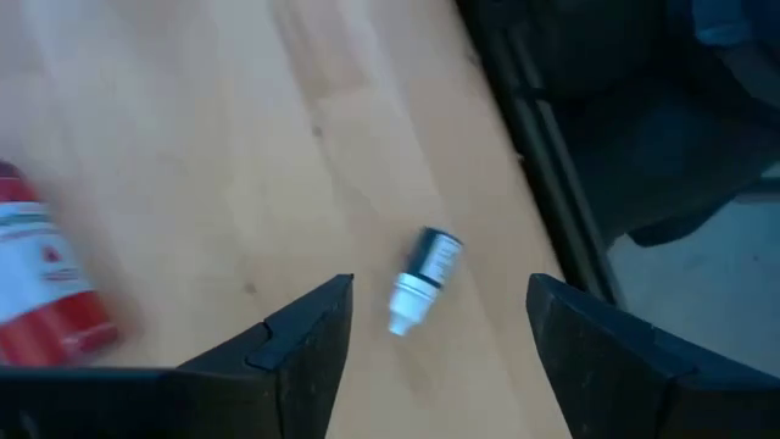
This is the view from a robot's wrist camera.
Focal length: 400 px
> Which side of the tiny bottle near (x=421, y=281), left or right as the camera sees it, would you poke so that it slides farther from the red bottle near (x=57, y=327)?
left
> Using column numbers that increase to the right, is the column of the tiny bottle near (x=421, y=281) the bigger number compared with the red bottle near (x=57, y=327)?
yes
